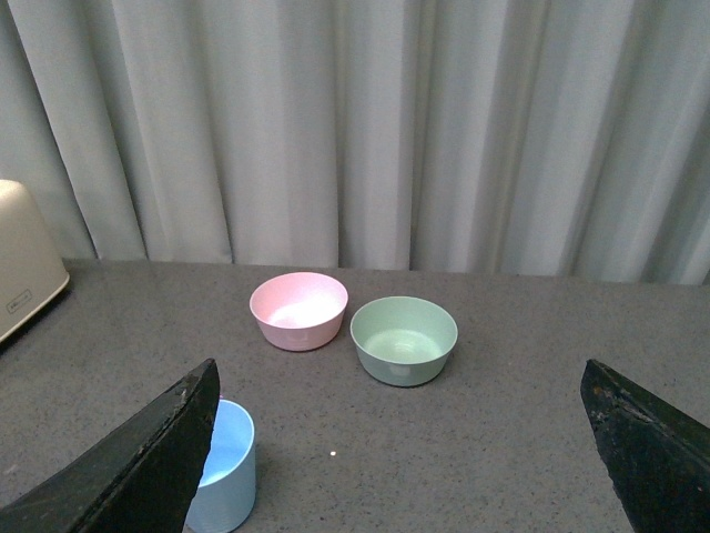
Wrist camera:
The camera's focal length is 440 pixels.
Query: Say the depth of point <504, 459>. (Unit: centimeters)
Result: ~40cm.
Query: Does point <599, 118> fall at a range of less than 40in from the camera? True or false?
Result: True.
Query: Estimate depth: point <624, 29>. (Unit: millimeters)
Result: ~509mm.
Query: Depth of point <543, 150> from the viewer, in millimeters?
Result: ~628mm.
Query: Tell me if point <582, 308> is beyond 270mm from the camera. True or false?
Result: True.
